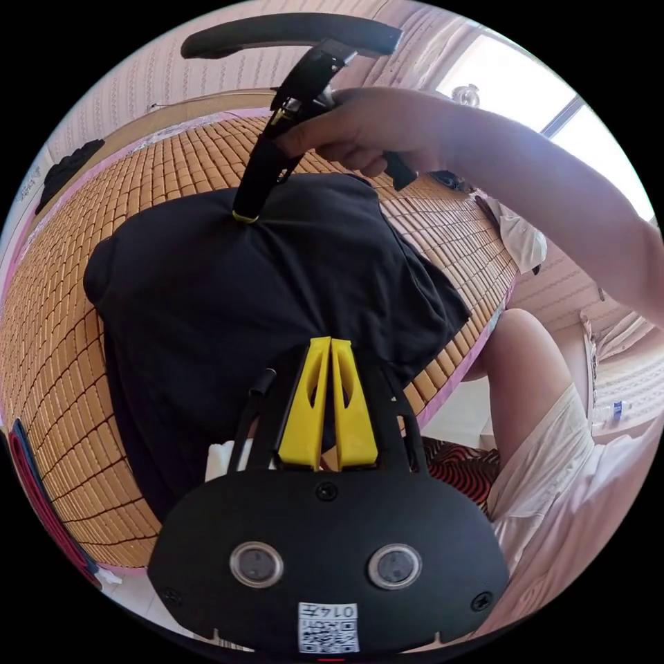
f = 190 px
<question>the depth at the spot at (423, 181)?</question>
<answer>About 39.2 cm</answer>
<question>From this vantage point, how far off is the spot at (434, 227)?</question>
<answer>About 31.2 cm</answer>
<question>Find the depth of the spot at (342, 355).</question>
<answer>About 10.8 cm</answer>
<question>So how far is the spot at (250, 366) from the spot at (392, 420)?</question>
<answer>About 12.5 cm</answer>
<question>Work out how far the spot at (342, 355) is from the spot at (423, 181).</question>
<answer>About 57.8 cm</answer>
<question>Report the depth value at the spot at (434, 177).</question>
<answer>About 43.2 cm</answer>
